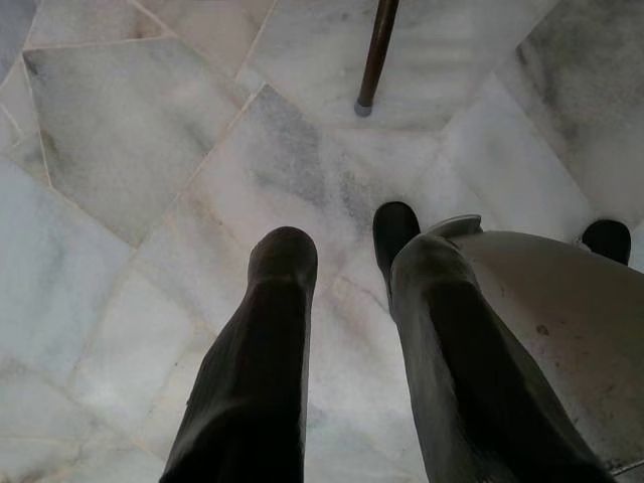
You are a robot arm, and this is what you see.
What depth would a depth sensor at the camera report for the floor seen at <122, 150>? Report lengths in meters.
About 0.635 m.

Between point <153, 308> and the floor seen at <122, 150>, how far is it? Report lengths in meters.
Somewhere around 0.254 m.

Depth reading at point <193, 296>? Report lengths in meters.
Close to 0.657 m.

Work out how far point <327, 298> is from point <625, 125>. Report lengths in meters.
0.504 m

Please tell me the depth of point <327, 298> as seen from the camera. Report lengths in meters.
Looks like 0.645 m.

